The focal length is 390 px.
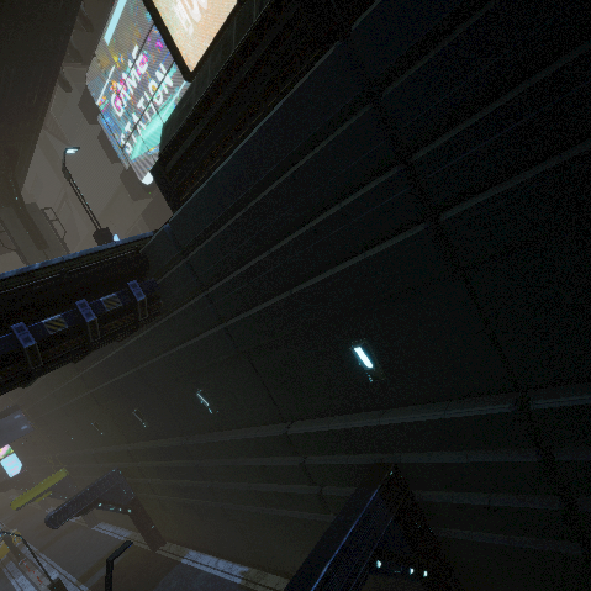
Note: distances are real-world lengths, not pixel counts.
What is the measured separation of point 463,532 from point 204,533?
13.7 m

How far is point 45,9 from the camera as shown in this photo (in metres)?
16.9

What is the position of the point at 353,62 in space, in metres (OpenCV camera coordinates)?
(0.84, -3.26, 5.73)

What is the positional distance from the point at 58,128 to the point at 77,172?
457 cm

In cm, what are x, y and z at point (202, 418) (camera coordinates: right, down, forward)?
(-304, 414, 1311)

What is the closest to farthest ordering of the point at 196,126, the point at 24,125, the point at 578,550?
the point at 578,550 < the point at 196,126 < the point at 24,125

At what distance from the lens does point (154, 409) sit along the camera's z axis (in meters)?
15.3

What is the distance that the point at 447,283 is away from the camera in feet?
20.1

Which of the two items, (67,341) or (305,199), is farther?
(67,341)

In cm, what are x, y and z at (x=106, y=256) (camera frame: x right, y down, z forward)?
(-493, -100, 1079)

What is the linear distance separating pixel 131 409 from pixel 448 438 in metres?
14.0

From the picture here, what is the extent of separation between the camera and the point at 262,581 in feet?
46.1

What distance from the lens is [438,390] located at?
272 inches

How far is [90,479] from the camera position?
25.9 meters

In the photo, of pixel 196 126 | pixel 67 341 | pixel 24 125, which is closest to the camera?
pixel 196 126

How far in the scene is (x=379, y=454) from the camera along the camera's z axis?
8.44 m

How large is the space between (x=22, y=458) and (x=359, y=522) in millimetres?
48629

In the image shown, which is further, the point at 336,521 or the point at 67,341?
the point at 67,341

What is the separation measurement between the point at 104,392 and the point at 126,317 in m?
8.77

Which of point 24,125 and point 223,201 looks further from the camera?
point 24,125

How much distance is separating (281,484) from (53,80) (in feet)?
71.1

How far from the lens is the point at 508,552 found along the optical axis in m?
6.96

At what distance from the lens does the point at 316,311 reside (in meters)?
7.81
